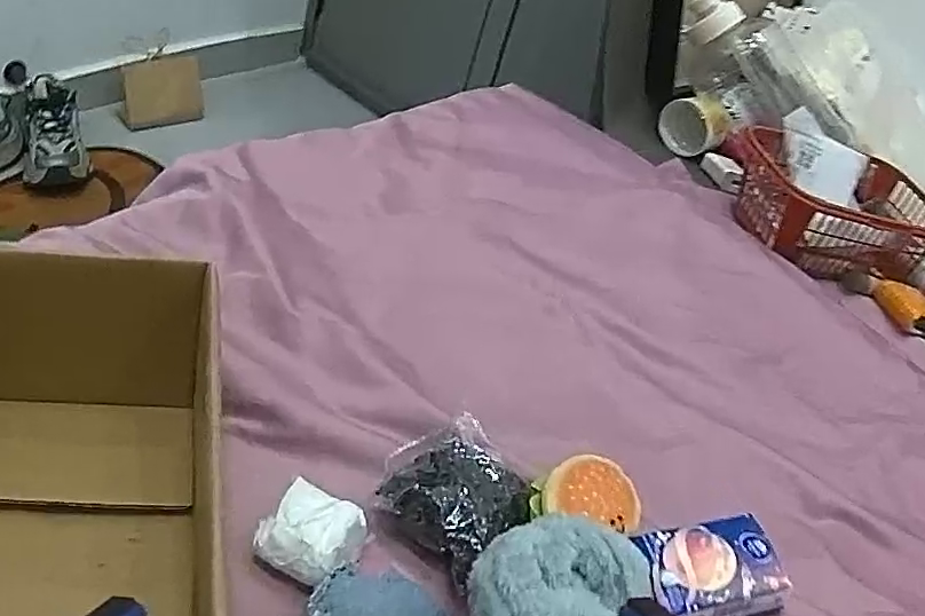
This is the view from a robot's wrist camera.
> Starting at the white wad in the picture, which direction, left or right, leads horizontally to the blue tissue pack?
right
> If you stood in front of the camera looking at it, would the blue tissue pack be on your right?
no
> In image pixels, stepping by dx = x of the white wad minus x of the orange burger-like toy moves you which way, right or left?
left
